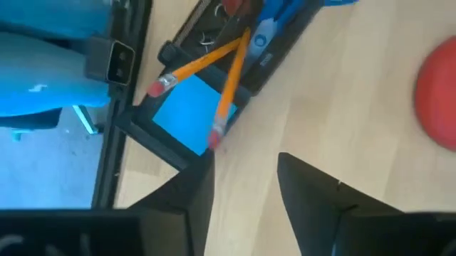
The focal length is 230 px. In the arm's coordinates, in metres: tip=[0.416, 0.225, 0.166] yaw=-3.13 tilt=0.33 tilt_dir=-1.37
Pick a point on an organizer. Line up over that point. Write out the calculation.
Organizer: pixel (179, 152)
Where the gripper would land: (245, 139)
Gap right in the image ≈ -0.078 m
Gap up in the image ≈ -0.015 m
Image right, in the arm's axes = (cos(yaw), sin(yaw)) = (cos(-3.13), sin(-3.13)) = (-1.000, -0.012)
Image up, in the arm's axes = (-sin(yaw), cos(yaw)) = (0.012, -1.000)
Move = gap right × image right + gap up × image up = -0.078 × (-1.000, -0.012) + (-0.015) × (0.012, -1.000) = (0.078, 0.016) m
New position = tip + move = (0.416, 0.225) + (0.078, 0.016) = (0.494, 0.241) m
Length of the move = √(0.078² + 0.016²) = 0.080 m
Lined up before the move (within 0.02 m)? 0.080 ≥ 0.02, so no
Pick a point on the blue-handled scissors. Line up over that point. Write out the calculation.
Blue-handled scissors: pixel (281, 18)
Where the gripper would land: (245, 139)
Gap right in the image ≈ 0.027 m
Gap up in the image ≈ 0.105 m
Image right, in the arm's axes = (cos(yaw), sin(yaw)) = (cos(-3.13), sin(-3.13)) = (-1.000, -0.012)
Image up, in the arm's axes = (-sin(yaw), cos(yaw)) = (0.012, -1.000)
Move = gap right × image right + gap up × image up = 0.027 × (-1.000, -0.012) + 0.105 × (0.012, -1.000) = (-0.026, -0.105) m
New position = tip + move = (0.416, 0.225) + (-0.026, -0.105) = (0.390, 0.120) m
Length of the move = √((-0.026)² + (-0.105)²) = 0.108 m
Lined up before the move (within 0.02 m)? 0.108 ≥ 0.02, so no
